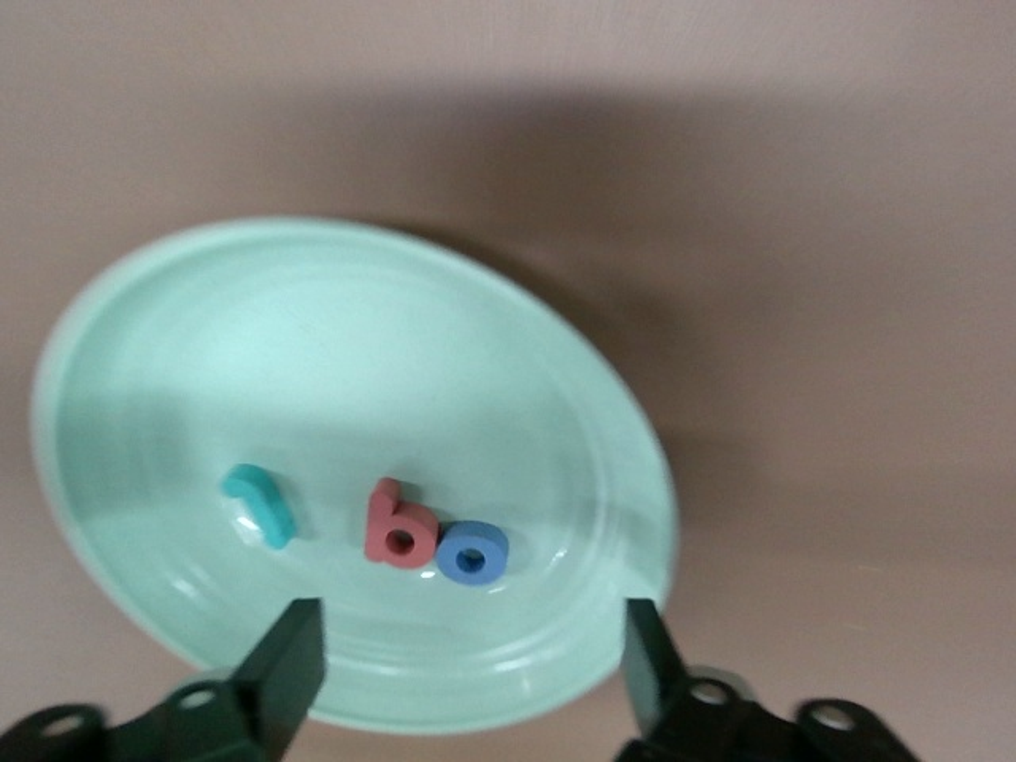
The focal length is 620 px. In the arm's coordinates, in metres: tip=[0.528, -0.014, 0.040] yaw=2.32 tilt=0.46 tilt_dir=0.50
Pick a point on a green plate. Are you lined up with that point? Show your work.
Green plate: at (337, 356)
Spot straight below the gripper: (496, 512)
Error right in the picture ≈ -0.045 m
Error up in the picture ≈ 0.054 m
Picture right, in the arm's axes = (cos(yaw), sin(yaw)) = (cos(2.32), sin(2.32)) = (-0.681, 0.732)
Picture up, in the arm's axes = (-sin(yaw), cos(yaw)) = (-0.732, -0.681)
Move = error right * picture right + error up * picture up = -0.045 * (-0.681, 0.732) + 0.054 * (-0.732, -0.681) = (-0.009, -0.070) m
New position = tip + move = (0.528, -0.014) + (-0.009, -0.070) = (0.519, -0.084) m
Length of the move = sqrt((-0.009)^2 + (-0.070)^2) = 0.071 m
Lined up (within 0.02 m)? 0.071 >= 0.02, so no
